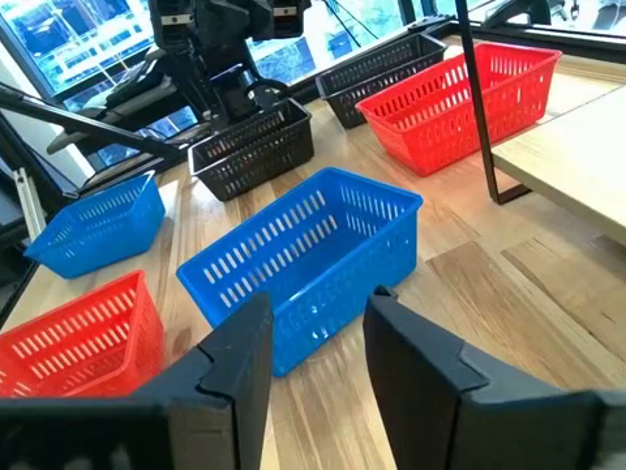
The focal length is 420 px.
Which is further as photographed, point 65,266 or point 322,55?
point 322,55

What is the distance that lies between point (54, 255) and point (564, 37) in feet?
2.135

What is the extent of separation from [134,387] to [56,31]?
12.035ft

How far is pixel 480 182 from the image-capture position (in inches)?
14.52

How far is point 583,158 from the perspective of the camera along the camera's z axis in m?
0.270

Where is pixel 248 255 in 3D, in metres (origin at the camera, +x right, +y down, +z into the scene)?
(-0.054, 0.017, 0.346)

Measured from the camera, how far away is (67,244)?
47.2 cm

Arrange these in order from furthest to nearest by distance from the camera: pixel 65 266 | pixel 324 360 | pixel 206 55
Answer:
pixel 206 55, pixel 65 266, pixel 324 360

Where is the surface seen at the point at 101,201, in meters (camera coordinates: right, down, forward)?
(-0.291, -0.046, 0.558)

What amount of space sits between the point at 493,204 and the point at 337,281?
0.512 ft

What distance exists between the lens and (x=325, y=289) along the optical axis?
25.9 centimetres

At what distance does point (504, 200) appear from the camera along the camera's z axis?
1.110 ft

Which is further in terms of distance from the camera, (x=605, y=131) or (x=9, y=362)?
(x=9, y=362)

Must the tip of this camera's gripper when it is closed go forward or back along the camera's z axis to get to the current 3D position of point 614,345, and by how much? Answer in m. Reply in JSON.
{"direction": "forward", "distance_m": 0.113}

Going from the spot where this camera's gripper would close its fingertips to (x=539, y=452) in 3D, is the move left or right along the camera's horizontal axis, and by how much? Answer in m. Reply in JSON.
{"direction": "right", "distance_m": 0.022}

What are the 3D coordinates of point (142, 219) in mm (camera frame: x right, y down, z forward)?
(-203, -18, 488)

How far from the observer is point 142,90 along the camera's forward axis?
1100 millimetres

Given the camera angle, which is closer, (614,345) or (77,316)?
(614,345)

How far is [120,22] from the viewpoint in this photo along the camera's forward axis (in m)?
3.043

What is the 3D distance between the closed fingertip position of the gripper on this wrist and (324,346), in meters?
0.184

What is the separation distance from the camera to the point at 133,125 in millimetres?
1071

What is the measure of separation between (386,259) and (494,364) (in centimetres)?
21.4

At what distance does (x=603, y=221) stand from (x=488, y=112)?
0.627 feet

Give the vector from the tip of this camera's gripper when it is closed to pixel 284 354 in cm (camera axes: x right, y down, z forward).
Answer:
(-2.0, 5.6, 15.6)

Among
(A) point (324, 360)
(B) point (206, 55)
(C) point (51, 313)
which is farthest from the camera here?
(B) point (206, 55)

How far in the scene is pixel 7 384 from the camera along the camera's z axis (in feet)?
1.070

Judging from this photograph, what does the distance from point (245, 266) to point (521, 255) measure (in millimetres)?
202
